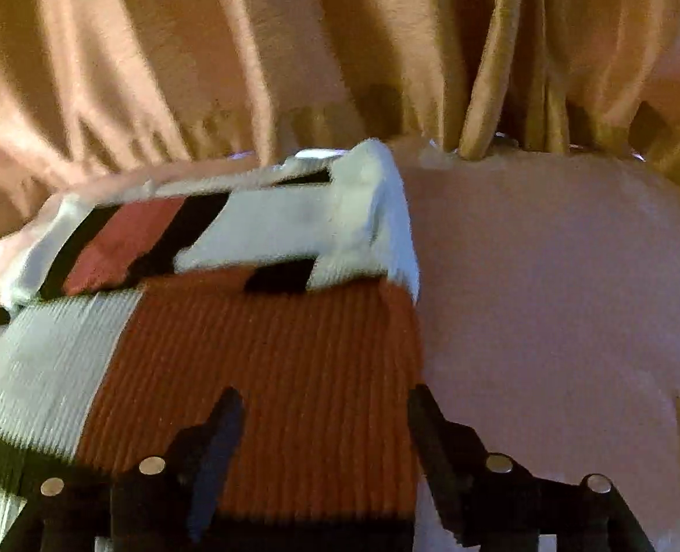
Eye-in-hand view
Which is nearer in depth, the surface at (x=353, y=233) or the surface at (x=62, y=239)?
The surface at (x=353, y=233) is closest.

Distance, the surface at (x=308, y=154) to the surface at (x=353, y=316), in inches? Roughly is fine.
Roughly 11 in in a straight line.

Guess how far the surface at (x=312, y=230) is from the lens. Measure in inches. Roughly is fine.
I'd estimate 12 in.

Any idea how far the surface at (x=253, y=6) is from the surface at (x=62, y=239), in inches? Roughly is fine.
Best guess: 15 in.

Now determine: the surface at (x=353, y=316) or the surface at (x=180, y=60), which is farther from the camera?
Looks like the surface at (x=180, y=60).

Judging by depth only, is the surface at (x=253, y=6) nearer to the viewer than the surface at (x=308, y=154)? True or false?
true

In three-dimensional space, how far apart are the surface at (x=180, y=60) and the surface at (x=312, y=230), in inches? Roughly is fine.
Roughly 12 in in a straight line.

